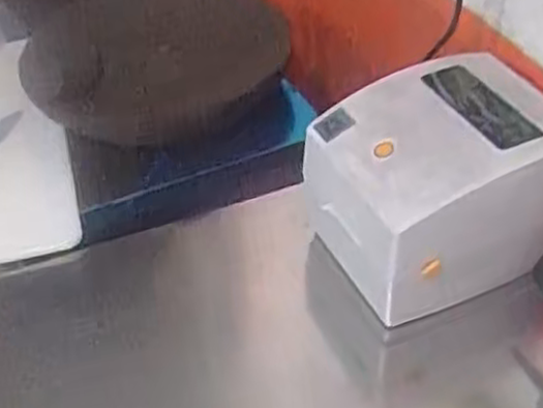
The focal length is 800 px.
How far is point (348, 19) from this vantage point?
125.9cm

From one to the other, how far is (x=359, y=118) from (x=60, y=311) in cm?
36.0

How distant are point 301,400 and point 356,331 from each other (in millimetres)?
90

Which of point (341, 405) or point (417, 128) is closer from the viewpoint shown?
point (417, 128)

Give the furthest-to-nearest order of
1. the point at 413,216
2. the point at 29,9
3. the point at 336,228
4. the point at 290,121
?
the point at 29,9 > the point at 290,121 > the point at 336,228 > the point at 413,216

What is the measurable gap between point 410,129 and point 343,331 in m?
0.227

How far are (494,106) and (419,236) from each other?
0.484ft

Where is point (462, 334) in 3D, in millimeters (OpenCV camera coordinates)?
(189, 129, 799)

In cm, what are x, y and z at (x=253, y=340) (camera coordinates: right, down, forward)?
(-1.8, 13.9, 81.9)

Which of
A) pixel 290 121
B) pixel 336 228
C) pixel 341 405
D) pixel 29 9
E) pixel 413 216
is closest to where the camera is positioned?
pixel 413 216

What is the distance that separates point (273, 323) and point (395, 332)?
128 mm

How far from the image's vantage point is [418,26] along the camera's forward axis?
1.122 meters

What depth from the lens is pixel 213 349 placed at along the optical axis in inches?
32.12

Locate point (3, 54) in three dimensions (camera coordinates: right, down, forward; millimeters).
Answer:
(-365, -204, 1068)

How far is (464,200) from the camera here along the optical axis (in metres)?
0.666

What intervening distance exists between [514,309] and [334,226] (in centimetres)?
19.8

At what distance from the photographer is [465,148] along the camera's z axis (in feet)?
2.267

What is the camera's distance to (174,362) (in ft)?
2.664

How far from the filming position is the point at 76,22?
96.8cm

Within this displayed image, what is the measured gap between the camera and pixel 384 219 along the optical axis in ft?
2.263

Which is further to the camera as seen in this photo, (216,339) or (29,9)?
(29,9)

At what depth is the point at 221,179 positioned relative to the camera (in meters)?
0.951

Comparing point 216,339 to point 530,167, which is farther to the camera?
point 216,339
